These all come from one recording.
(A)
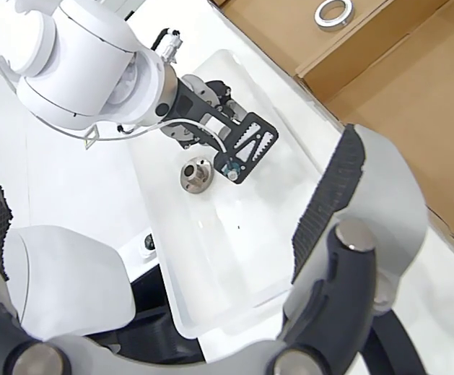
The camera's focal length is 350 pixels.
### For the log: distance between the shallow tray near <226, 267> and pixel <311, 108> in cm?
Approximately 23.5cm.

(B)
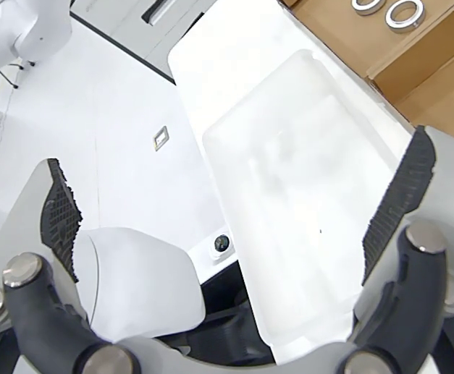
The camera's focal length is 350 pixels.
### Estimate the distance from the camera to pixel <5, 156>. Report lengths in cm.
Approximately 459.3cm.

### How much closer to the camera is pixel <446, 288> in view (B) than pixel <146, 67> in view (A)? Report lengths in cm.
23.5cm.

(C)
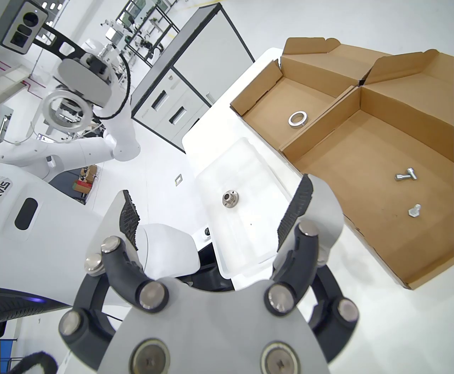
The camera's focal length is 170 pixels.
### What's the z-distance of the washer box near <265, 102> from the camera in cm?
Approximately 59.4cm.

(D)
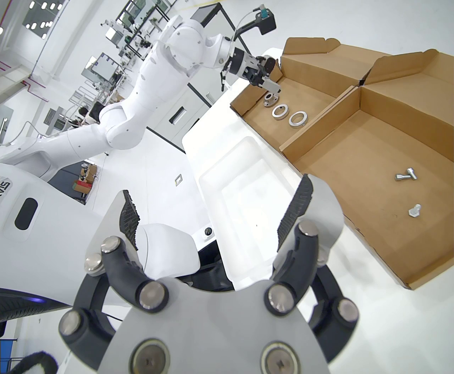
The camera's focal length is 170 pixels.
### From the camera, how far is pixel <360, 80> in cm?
Approximately 33.8cm.

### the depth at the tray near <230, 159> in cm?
Approximately 51.1cm.

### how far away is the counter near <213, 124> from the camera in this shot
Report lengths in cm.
Approximately 77.6cm.

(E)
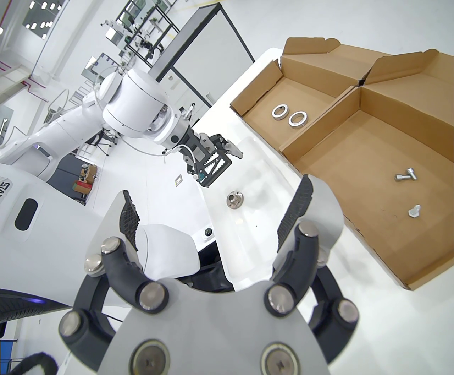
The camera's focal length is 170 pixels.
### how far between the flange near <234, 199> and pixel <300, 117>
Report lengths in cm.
Approximately 30.5cm.

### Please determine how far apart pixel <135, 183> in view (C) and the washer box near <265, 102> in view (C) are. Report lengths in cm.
Approximately 333.4cm.

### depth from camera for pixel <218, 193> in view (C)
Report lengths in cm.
Approximately 57.3cm.

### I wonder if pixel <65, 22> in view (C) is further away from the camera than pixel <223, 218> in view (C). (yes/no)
Yes.

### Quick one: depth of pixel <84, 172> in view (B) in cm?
Approximately 304.2cm.

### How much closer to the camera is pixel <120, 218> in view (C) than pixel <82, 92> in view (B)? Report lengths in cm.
362.2cm.

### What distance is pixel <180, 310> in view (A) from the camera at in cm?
Approximately 37.3cm.

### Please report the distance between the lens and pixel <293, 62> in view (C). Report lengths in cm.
Approximately 50.6cm.

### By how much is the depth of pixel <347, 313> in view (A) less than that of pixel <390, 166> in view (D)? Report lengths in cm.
22.7cm.

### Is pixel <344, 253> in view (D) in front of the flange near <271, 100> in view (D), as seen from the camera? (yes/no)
Yes.

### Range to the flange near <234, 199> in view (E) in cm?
Approximately 49.7cm.

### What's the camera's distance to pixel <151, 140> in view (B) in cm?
Approximately 243.8cm.

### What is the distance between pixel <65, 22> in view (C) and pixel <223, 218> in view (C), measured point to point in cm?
Approximately 725.1cm.

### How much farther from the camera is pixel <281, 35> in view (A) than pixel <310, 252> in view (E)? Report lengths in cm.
45.7cm.

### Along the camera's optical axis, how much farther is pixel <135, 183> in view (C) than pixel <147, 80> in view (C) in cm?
Approximately 238.5cm.

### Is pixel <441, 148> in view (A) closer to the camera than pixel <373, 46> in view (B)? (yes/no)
Yes.

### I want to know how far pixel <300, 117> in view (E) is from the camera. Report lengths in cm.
Approximately 47.6cm.

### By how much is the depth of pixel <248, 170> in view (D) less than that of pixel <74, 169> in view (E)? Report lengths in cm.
458.2cm.

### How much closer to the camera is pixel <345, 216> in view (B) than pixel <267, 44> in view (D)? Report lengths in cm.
162.4cm.

